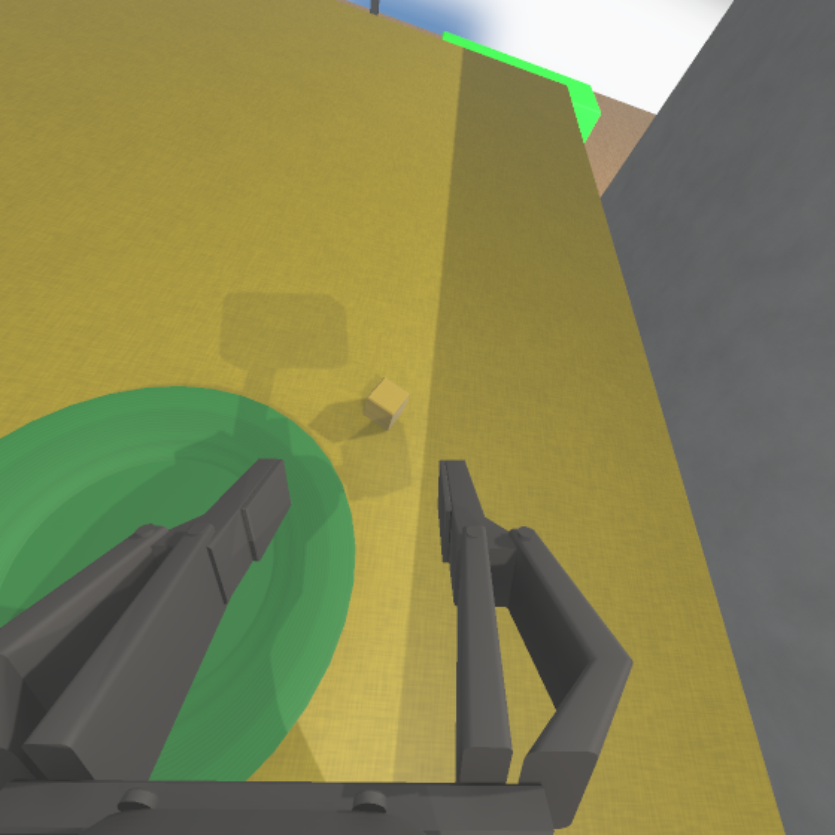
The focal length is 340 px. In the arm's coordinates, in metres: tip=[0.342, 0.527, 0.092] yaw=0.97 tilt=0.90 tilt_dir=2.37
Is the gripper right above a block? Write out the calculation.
Block: at (385, 403)
Going straight down, the gripper lands at: (352, 522)
Gap right in the picture ≈ 0.015 m
Gap up in the picture ≈ 0.079 m
Picture right, in the arm's axes = (cos(yaw), sin(yaw)) = (cos(0.97), sin(0.97)) = (0.565, 0.825)
Picture up, in the arm's axes = (-sin(yaw), cos(yaw)) = (-0.825, 0.565)
Move = gap right × picture right + gap up × picture up = 0.015 × (0.565, 0.825) + 0.079 × (-0.825, 0.565) = (-0.057, 0.057) m
Goal = tip + move = (0.342, 0.527) + (-0.057, 0.057) = (0.285, 0.584) m
Length of the move = √((-0.057)² + 0.057²) = 0.081 m
Lined up (within 0.02 m)? 0.081 ≥ 0.02, so no
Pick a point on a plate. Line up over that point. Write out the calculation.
Plate: at (170, 480)
Going straight down, the gripper lands at: (352, 522)
Gap right in the picture ≈ -0.116 m
Gap up in the picture ≈ 0.020 m
Picture right, in the arm's axes = (cos(yaw), sin(yaw)) = (cos(0.97), sin(0.97)) = (0.565, 0.825)
Picture up, in the arm's axes = (-sin(yaw), cos(yaw)) = (-0.825, 0.565)
Move = gap right × picture right + gap up × picture up = -0.116 × (0.565, 0.825) + 0.020 × (-0.825, 0.565) = (-0.082, -0.084) m
Goal = tip + move = (0.342, 0.527) + (-0.082, -0.084) = (0.260, 0.443) m
Length of the move = √((-0.082)² + (-0.084)²) = 0.117 m
Already lined up (within 0.02 m)? 0.117 ≥ 0.02, so no
